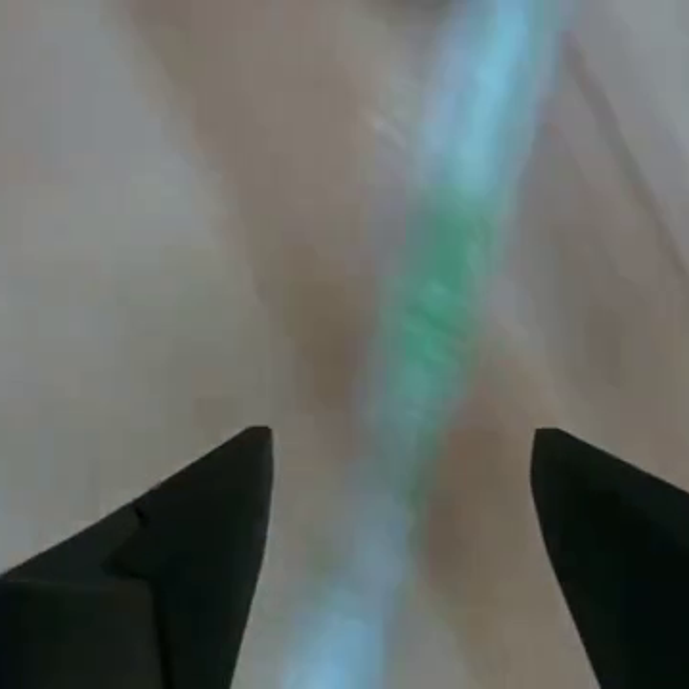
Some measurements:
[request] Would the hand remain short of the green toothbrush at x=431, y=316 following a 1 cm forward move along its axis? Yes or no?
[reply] Yes.
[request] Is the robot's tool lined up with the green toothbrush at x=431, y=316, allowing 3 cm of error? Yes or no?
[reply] Yes.
